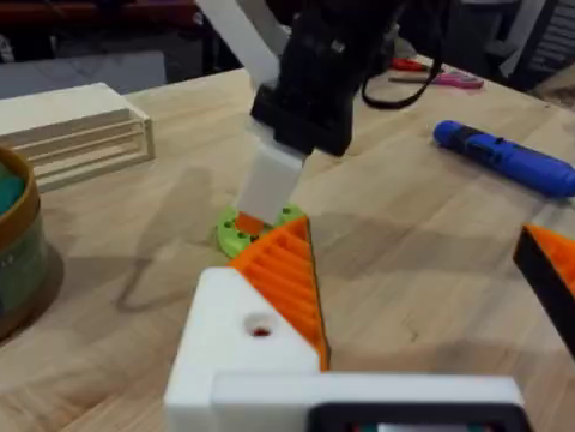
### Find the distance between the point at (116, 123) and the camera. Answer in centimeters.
50.0 centimeters

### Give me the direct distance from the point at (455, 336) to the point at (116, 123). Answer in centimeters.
41.3 centimeters

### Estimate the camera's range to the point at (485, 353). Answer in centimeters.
34.4 centimeters

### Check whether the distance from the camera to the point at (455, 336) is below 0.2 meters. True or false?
false

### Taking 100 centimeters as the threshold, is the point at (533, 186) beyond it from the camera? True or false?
false

